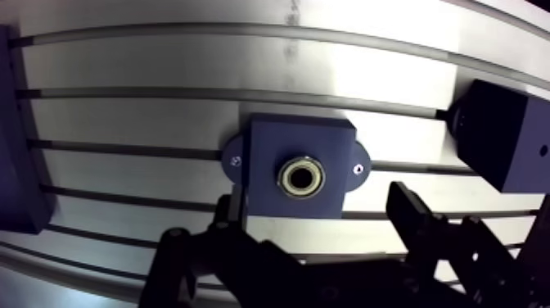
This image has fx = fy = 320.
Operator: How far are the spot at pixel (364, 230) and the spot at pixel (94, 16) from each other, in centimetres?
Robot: Approx. 30.0 cm
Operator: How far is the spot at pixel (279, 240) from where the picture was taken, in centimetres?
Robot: Approx. 28.2 cm
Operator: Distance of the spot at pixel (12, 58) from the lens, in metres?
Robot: Approx. 0.216 m
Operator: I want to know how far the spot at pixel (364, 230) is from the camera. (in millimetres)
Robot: Approx. 278 mm
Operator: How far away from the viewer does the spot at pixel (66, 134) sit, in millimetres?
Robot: Approx. 245 mm
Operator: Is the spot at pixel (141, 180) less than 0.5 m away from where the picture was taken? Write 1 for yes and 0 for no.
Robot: 1
